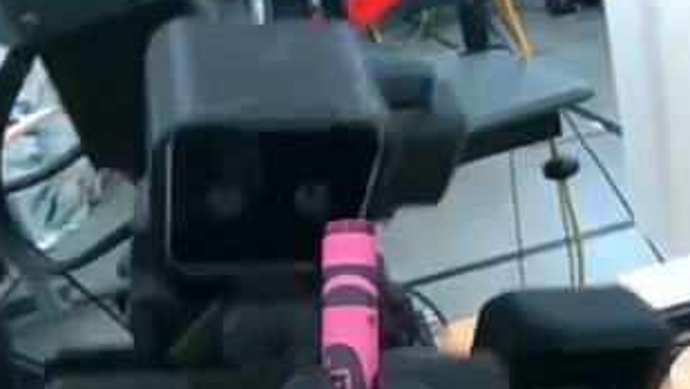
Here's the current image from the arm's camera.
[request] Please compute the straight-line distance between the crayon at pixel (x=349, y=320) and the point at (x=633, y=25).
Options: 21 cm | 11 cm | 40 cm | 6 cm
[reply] 40 cm
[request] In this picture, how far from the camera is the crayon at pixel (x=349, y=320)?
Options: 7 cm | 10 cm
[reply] 10 cm
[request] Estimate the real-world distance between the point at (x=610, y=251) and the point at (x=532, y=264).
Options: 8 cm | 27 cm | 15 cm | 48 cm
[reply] 27 cm
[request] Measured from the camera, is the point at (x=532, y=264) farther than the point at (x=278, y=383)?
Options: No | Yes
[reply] Yes
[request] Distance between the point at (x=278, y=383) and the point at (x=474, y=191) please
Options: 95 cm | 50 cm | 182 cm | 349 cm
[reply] 349 cm
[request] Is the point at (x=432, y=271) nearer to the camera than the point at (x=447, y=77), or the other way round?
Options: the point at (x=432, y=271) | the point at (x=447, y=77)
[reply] the point at (x=447, y=77)
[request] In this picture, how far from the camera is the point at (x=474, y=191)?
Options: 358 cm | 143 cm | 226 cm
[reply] 358 cm
